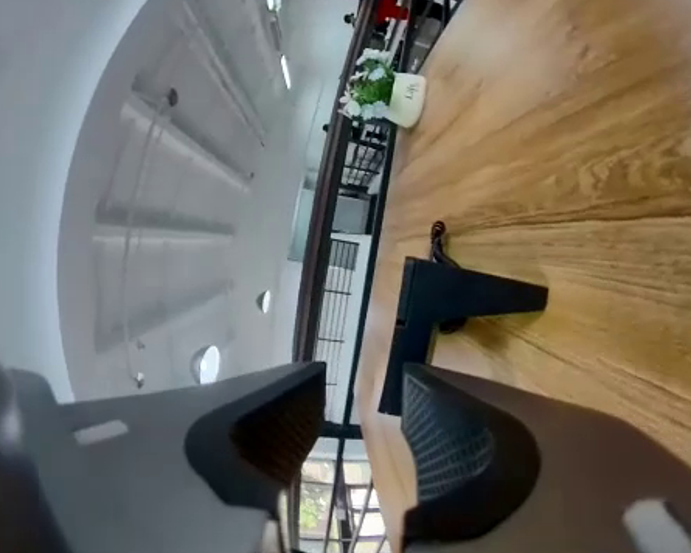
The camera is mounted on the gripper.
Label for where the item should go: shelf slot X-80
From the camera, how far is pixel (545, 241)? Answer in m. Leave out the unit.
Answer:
0.142
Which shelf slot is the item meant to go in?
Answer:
Slot X-80
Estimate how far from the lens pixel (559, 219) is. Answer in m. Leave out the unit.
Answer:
0.129
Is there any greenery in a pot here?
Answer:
Yes, a small white pot holds green leaves and pale flowers.
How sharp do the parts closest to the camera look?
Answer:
The closest parts of the gripper look soft and blurry.
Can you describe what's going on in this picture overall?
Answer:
A gripper with two dark, textured fingertips reaches toward a black angular object on a wooden surface, and the view is turned on its side. A small white pot of flowers sits near a black metal railing. Beyond it is a white ceiling with round lights and a bright window.
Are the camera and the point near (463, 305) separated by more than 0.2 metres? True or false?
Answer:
False
